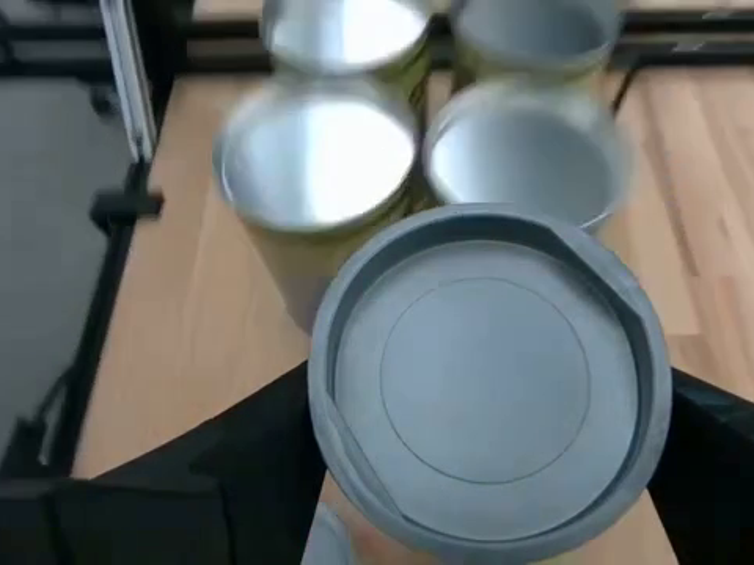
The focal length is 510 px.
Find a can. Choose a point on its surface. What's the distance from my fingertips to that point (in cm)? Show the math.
Where the fingertips would meet: pixel (482, 373), depth ≈ 10.9 cm
Can: pixel (527, 149), depth ≈ 16.6 cm
Ahead = object depth - fingertip depth = 16.6 - 10.9 = 5.7 cm
Right of the fingertips ≈ 2.0 cm
Down from the fingertips ≈ -6.3 cm
Total distance = √(ahead² + right² + down²) = √(5.7² + 2.0² + (-6.3)²) = 8.7 cm
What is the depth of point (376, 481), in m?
0.08
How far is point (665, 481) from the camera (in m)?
0.09
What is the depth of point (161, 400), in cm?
36.5
